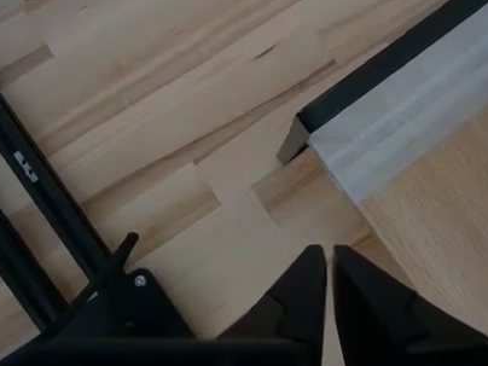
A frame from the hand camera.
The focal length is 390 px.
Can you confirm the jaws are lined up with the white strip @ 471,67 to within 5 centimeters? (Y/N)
N

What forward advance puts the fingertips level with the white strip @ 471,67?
approximately 12.6 centimeters

